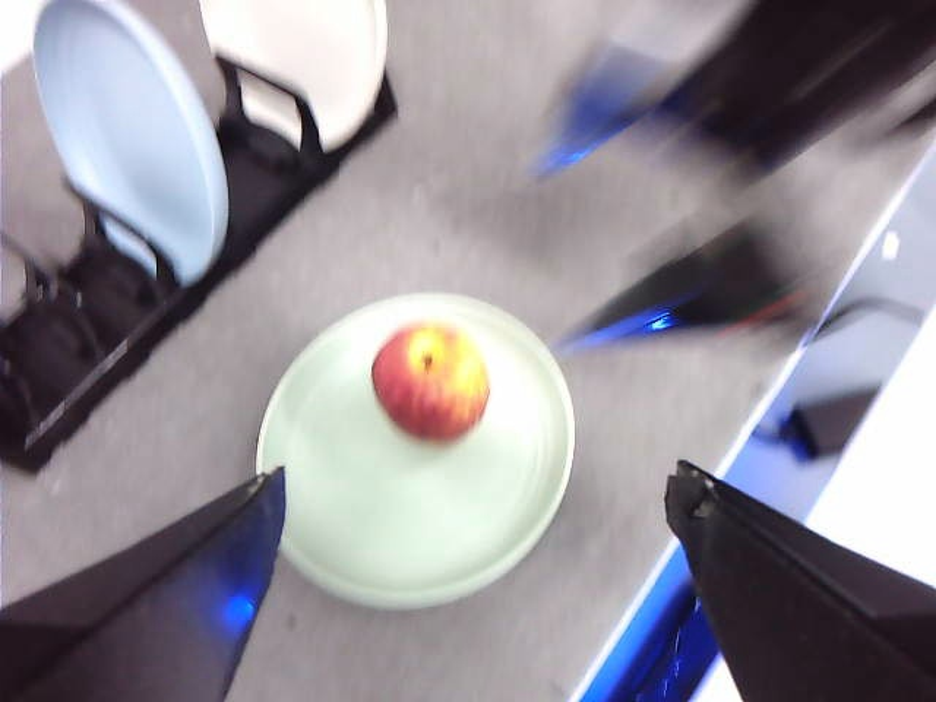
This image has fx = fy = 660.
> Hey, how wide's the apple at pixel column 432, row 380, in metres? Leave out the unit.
0.07
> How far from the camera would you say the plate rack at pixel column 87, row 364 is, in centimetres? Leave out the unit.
49
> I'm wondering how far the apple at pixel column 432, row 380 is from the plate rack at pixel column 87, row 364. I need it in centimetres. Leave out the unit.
29
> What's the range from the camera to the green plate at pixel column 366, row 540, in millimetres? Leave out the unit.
411
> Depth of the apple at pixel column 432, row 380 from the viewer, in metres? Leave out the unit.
0.38
